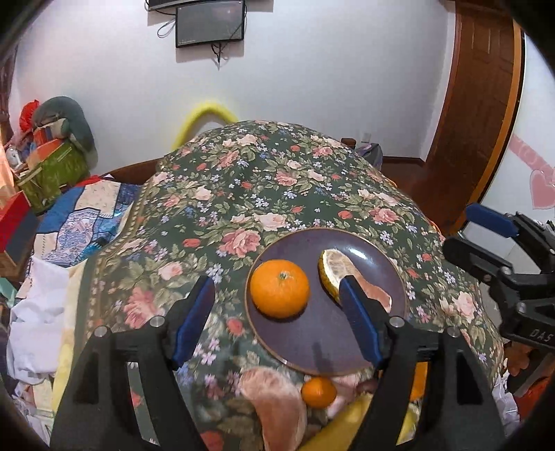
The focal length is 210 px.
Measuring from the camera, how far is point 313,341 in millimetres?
202

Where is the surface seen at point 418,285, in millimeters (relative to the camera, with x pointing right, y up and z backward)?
(203, -90, -252)

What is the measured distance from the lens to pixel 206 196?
1.364 ft

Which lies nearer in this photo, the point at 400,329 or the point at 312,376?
the point at 400,329

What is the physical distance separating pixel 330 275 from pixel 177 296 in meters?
0.180

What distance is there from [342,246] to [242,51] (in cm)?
130.6

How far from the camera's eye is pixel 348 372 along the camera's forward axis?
0.533ft

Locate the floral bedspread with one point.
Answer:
[278,180]

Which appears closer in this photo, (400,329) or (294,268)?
(400,329)

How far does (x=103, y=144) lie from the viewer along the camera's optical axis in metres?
1.054

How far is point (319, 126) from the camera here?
146.7 centimetres

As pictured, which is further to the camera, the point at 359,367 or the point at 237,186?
the point at 237,186

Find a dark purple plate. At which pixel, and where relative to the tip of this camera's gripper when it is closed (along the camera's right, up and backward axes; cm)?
[323,350], offset (4.7, -9.9, -6.1)

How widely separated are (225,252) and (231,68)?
125.5cm

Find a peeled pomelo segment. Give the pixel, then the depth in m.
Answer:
(331, 269), 0.243 m

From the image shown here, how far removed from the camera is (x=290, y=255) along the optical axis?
0.887 feet

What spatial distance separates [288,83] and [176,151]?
0.966 metres

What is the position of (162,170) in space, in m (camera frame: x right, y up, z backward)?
(-0.333, 0.152, -0.535)

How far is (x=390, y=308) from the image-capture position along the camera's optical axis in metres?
0.216

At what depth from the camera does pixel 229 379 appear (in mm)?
165

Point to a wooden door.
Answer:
[479, 104]
